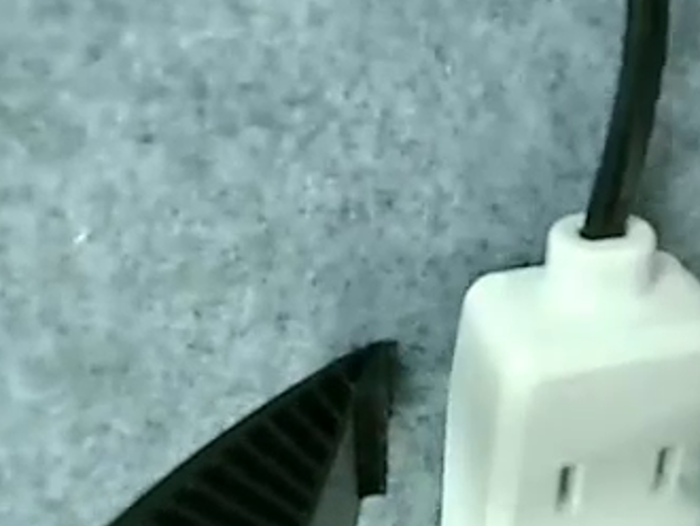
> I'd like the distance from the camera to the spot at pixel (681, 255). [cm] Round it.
12 cm
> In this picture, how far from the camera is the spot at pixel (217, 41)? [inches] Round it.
4 in
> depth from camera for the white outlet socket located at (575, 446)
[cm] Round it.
10 cm
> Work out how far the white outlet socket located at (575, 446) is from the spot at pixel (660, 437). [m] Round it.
0.01 m
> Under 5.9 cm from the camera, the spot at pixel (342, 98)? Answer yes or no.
no
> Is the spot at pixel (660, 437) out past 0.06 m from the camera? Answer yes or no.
yes
